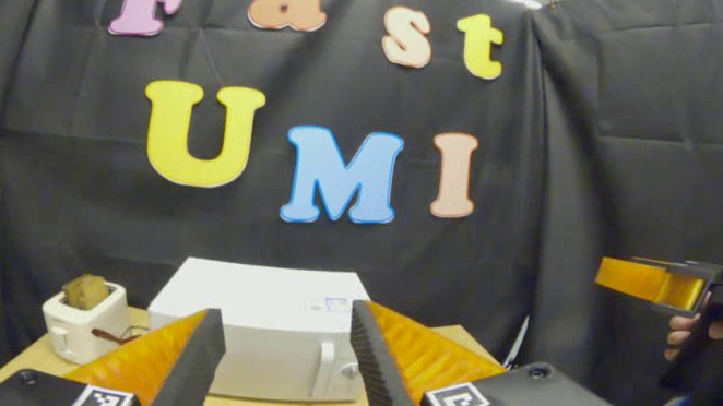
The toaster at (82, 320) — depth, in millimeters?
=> 522 mm.
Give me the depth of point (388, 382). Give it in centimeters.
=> 9.3 cm.
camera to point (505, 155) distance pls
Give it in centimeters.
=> 127.3 cm.
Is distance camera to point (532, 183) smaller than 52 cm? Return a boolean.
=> False
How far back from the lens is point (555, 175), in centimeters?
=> 119.3 cm.
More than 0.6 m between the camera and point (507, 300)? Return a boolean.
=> True
